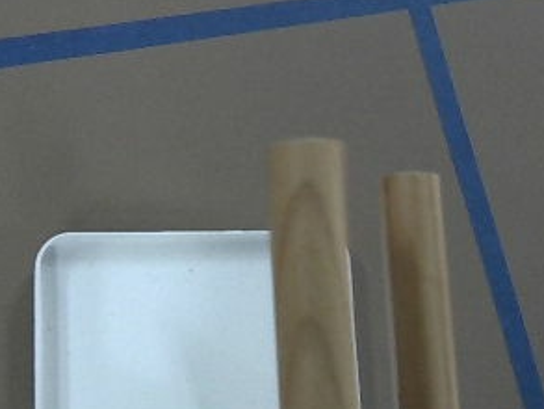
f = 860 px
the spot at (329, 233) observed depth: 16.7 cm
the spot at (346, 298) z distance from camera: 16.7 cm
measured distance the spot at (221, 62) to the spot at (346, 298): 16.1 cm
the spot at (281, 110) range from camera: 31.3 cm
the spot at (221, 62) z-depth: 30.9 cm
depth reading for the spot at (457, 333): 32.1 cm
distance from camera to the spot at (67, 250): 28.2 cm
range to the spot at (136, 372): 28.3 cm
